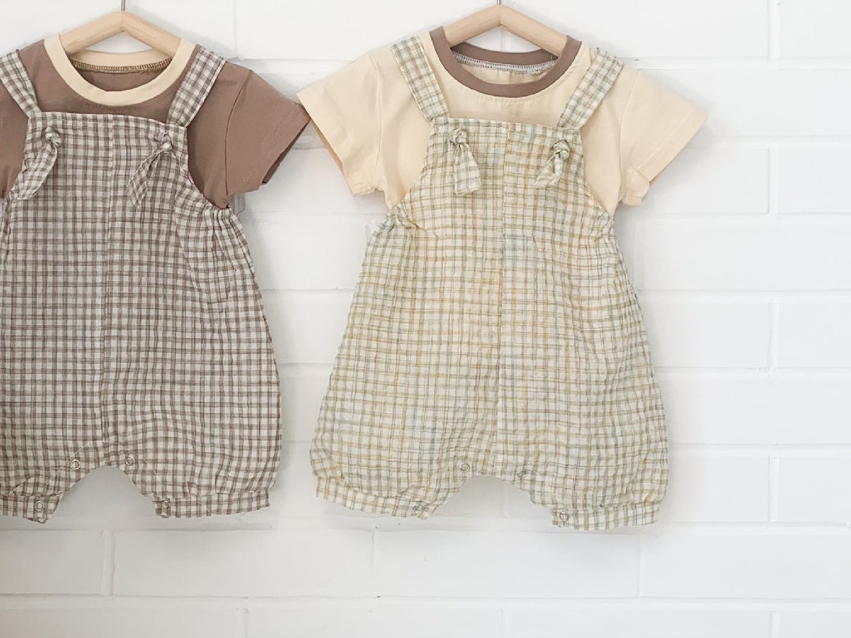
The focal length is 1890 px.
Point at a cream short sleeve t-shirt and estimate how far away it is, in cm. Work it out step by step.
Pixel: (497, 94)
Edge pixels: (303, 103), (702, 122)
Size in pixels = √((702 − 303)² + (122 − 103)²) = 399 px
Physical size ≈ 37.9 cm
Depth = focal length × physical size ÷ size in pixels = 1890 × 37.9 ÷ 399 = 179.5 cm
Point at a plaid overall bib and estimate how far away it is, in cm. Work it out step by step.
Pixel: (494, 333)
Edge pixels: (498, 125), (498, 473)
Size in pixels = 473 − 125 = 348 px
Physical size ≈ 32.8 cm
Depth = focal length × physical size ÷ size in pixels = 1890 × 32.8 ÷ 348 = 178.1 cm
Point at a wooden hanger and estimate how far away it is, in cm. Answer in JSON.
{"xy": [501, 9], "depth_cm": 179.7}
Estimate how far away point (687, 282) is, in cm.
183.2
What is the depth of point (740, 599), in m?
1.839
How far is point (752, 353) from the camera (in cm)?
183.5
